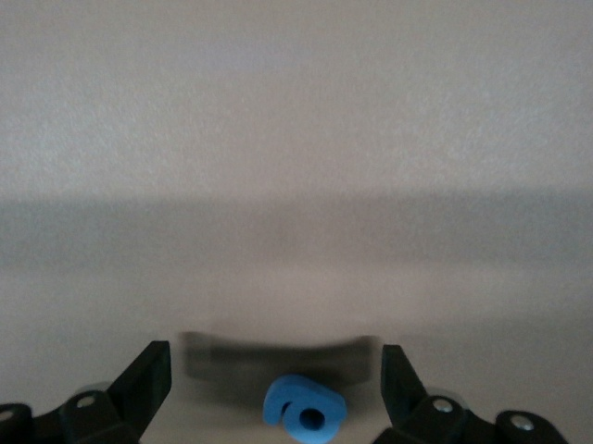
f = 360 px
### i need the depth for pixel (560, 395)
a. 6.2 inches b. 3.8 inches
a

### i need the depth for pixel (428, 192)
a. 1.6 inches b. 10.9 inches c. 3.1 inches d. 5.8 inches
d

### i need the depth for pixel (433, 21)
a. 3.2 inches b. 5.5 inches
b

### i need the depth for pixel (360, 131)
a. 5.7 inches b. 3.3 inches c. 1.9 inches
a

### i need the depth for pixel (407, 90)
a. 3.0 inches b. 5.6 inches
b

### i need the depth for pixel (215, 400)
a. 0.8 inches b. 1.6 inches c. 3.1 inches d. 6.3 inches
d

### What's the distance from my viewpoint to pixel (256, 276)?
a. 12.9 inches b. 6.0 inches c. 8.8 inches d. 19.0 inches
b

